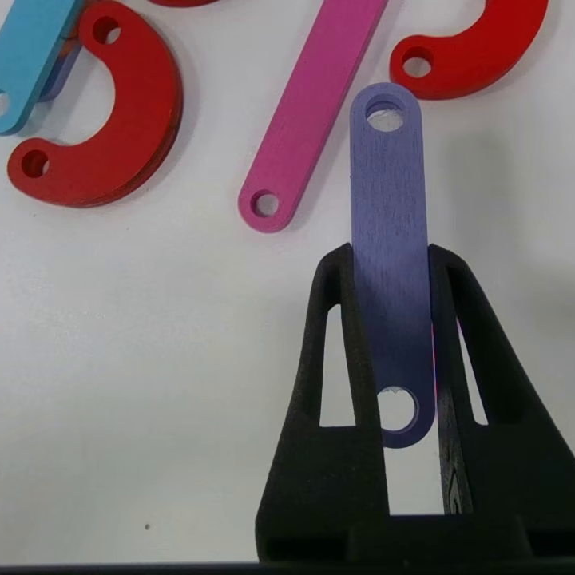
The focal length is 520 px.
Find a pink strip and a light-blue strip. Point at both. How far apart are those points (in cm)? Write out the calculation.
Pink strip: pixel (309, 113), depth: about 16.7 cm
Light-blue strip: pixel (21, 64), depth: about 16.9 cm
Difference in the image plane: about 9.7 cm
Depth difference = 16.9 - 16.7 = 0.2 cm
Total distance = sqrt(difference in the image plane^2 + depth difference^2) = sqrt(9.7^2 + 0.2^2) = 9.7 cm
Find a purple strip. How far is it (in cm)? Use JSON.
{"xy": [387, 200], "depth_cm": 12.2}
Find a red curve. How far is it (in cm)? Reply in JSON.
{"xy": [473, 48], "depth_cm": 16.5}
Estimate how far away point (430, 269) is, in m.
0.118
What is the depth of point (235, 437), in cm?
16.6
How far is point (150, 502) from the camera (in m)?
0.166
